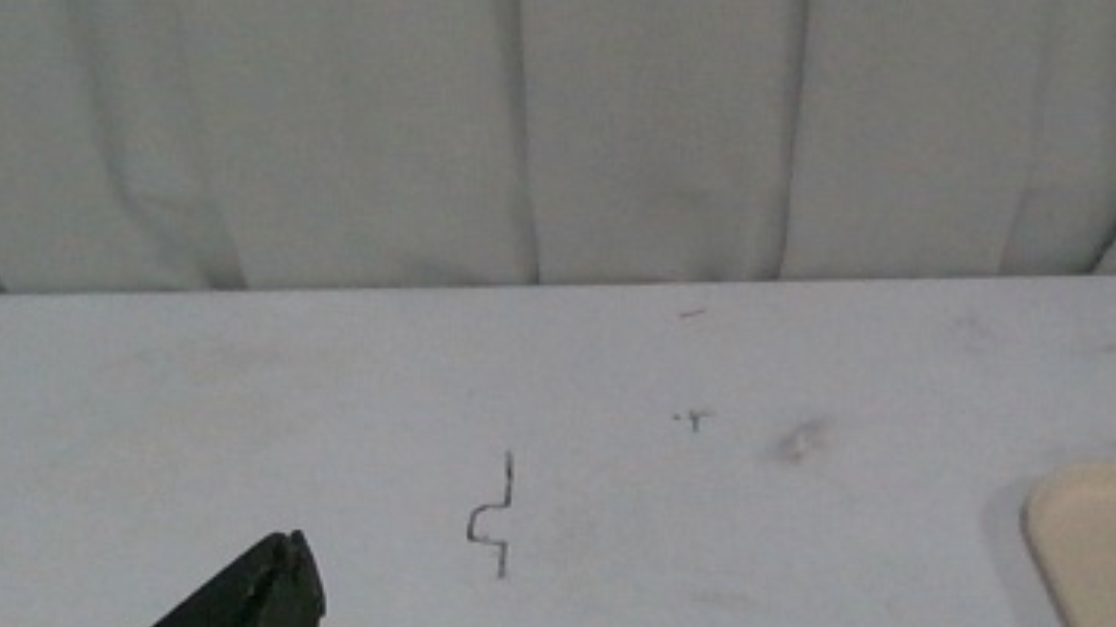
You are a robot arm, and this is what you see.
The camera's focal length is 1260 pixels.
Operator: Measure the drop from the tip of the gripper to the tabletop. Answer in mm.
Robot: 255
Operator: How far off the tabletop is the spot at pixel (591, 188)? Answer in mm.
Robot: 63
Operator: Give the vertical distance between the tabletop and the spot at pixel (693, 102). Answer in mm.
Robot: 109
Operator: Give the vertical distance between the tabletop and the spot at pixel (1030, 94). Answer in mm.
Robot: 110
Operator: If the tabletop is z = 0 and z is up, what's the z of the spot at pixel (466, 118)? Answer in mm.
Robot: 102
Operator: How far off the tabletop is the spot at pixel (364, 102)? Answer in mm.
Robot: 111
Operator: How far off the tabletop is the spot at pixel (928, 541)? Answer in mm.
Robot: 0
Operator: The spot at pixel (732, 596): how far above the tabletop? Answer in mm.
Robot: 0
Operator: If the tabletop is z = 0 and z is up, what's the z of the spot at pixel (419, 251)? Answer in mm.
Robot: 26
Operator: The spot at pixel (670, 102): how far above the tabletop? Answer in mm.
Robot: 109
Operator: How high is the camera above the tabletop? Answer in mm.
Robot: 326
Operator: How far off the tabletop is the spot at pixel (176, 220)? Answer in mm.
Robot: 47
